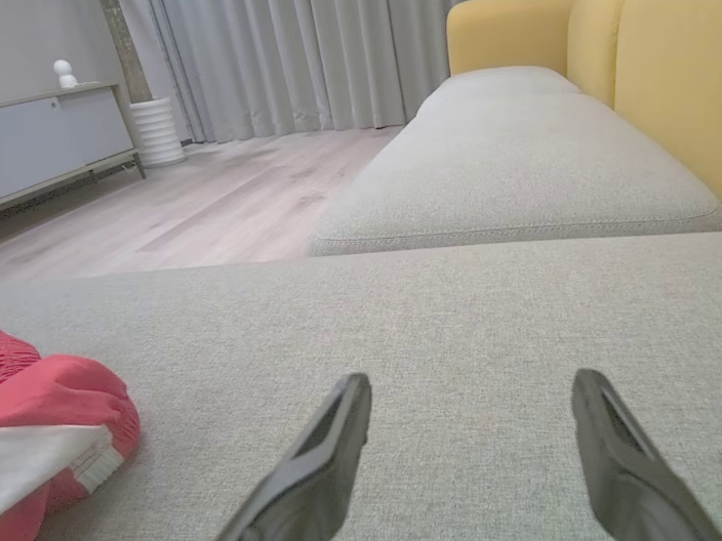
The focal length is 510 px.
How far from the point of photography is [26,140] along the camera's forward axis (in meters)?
2.472

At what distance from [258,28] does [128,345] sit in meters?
3.815

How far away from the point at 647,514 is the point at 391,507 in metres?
0.147

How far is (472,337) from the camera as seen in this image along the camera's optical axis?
286 mm

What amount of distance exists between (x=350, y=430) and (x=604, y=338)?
0.220 m

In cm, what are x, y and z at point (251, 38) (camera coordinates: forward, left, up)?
(380.9, 69.3, 152.6)

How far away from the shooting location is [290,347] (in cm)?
31.2

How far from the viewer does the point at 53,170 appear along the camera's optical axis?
2597 mm

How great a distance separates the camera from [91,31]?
341.7cm

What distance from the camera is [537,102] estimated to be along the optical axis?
1258 mm

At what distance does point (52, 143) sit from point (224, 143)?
1.438m

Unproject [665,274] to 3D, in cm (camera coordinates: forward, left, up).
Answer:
(32.6, -21.2, 0.0)

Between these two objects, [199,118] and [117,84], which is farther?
[199,118]

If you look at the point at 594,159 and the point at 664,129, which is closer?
the point at 594,159

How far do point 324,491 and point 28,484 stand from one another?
0.170m

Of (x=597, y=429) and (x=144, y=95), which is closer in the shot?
(x=597, y=429)

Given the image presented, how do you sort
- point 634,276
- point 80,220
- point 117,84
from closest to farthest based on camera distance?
point 634,276 → point 80,220 → point 117,84

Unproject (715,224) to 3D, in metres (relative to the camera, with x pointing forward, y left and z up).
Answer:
(0.543, -0.416, 0.060)

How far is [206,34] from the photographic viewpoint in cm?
386.8

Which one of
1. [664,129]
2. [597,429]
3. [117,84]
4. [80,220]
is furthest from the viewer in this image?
[117,84]

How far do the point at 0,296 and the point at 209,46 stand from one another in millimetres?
3754

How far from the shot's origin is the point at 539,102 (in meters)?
1.255

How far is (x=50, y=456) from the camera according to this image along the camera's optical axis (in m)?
0.206
